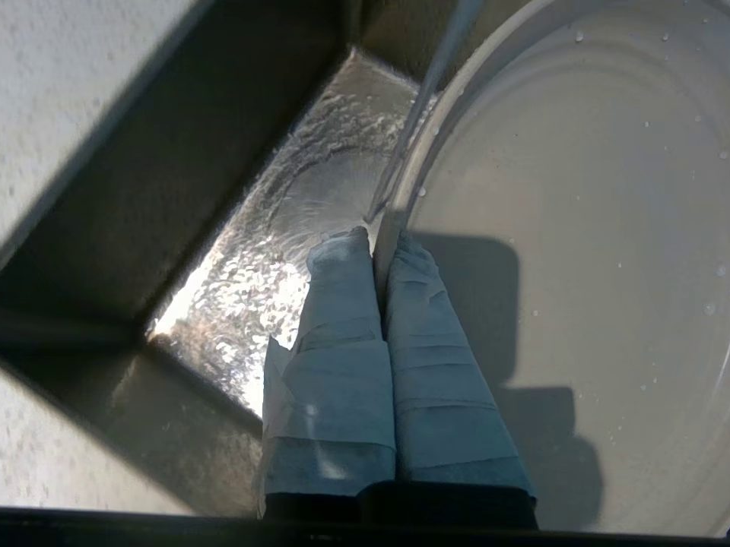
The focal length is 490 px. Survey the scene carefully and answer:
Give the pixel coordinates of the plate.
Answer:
(605, 251)

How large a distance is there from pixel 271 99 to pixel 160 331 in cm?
24.3

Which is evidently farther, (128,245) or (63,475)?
(128,245)

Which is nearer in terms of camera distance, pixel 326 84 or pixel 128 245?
pixel 128 245

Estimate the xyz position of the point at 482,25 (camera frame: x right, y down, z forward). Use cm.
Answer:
(9.9, -21.3, 42.8)

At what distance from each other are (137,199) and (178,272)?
13.4cm

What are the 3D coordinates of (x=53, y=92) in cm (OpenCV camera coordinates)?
(-17.8, -10.4, 26.5)

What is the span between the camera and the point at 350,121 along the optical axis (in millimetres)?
521

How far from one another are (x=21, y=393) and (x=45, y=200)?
10.5 cm

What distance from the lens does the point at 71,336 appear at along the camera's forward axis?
13.67 inches

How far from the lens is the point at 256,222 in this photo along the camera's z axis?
49.3 centimetres

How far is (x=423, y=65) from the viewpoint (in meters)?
0.507

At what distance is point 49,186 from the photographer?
0.256 metres

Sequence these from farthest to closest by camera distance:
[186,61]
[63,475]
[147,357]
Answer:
1. [147,357]
2. [186,61]
3. [63,475]

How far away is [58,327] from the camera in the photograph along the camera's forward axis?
0.330m

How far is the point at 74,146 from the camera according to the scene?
26.1 cm

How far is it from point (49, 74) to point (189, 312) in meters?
0.250

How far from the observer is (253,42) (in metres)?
0.367
